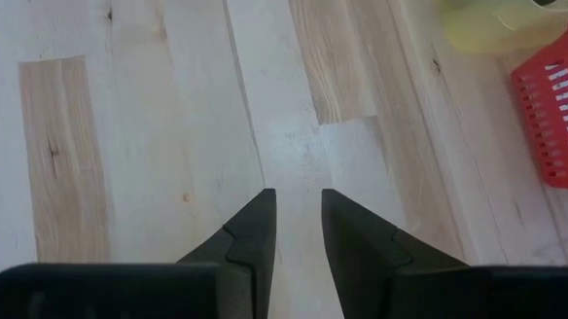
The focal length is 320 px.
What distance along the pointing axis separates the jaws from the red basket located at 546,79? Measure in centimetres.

Something like 11.2 cm.

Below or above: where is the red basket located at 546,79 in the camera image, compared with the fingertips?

The red basket located at 546,79 appears above the fingertips in the camera image.

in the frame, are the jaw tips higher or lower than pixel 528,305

In the frame, the jaw tips appear higher than pixel 528,305.

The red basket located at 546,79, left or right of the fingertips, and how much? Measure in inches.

My estimate is 6.7 in to the right.

